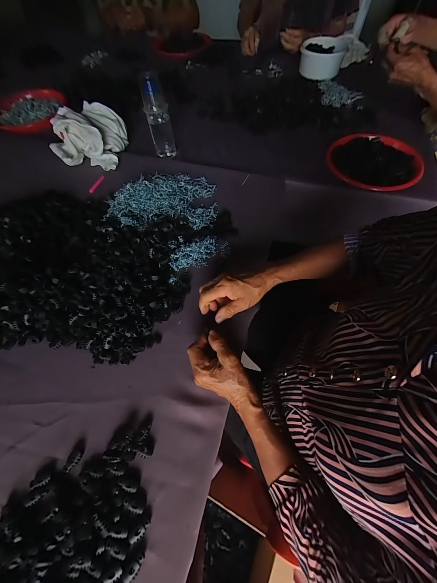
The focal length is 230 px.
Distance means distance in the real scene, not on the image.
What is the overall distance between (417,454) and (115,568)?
1.196ft

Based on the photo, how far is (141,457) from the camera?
325 millimetres

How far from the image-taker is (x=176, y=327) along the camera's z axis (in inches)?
16.59

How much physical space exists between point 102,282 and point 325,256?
0.40 m

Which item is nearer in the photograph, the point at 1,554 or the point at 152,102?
the point at 1,554

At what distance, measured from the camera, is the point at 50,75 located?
959 mm

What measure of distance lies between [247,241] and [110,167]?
44.3cm

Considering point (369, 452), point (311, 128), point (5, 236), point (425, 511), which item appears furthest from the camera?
point (311, 128)

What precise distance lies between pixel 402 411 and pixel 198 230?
1.493 ft

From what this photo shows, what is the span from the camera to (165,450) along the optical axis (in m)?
0.34

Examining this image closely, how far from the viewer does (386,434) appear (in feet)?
0.58

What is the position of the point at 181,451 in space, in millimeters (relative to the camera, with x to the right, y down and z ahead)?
(-54, 233, 334)

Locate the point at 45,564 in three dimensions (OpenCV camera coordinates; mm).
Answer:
(-208, 328, 275)

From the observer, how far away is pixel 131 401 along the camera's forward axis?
366 mm

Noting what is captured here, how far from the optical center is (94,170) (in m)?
0.64

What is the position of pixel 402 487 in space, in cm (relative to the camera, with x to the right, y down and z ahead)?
(12.6, 13.4, 15.6)

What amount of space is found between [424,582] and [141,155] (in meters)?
0.85

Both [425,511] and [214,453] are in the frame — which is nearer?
[425,511]

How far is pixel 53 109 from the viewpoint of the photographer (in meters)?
0.81

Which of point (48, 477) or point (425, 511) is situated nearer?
point (425, 511)

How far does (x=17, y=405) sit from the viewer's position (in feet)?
1.20

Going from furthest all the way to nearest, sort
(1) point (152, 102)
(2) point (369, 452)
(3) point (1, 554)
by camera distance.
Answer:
(1) point (152, 102) → (3) point (1, 554) → (2) point (369, 452)

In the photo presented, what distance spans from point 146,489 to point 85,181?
0.71 meters
